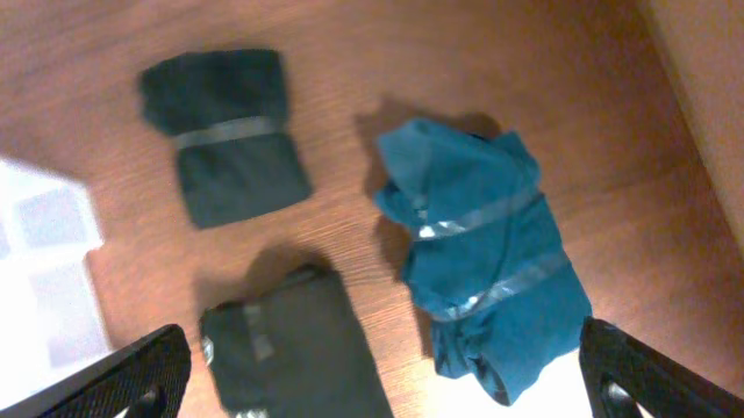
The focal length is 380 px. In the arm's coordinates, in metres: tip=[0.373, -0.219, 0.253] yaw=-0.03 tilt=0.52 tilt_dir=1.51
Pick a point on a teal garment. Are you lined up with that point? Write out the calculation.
Teal garment: at (489, 274)
Where the gripper would land: (365, 269)
Gap right in the image ≈ 0.096 m
Gap up in the image ≈ 0.001 m
Image right, in the arm's axes = (cos(yaw), sin(yaw)) = (cos(-0.03), sin(-0.03)) = (1.000, -0.030)
Image up, in the arm's axes = (-sin(yaw), cos(yaw)) = (0.030, 1.000)
Move = gap right × image right + gap up × image up = 0.096 × (1.000, -0.030) + 0.001 × (0.030, 1.000) = (0.096, -0.002) m
New position = tip + move = (0.373, -0.219) + (0.096, -0.002) = (0.469, -0.221) m
Length of the move = √(0.096² + (-0.002)²) = 0.096 m
Lined up (within 0.02 m)? 0.096 ≥ 0.02, so no
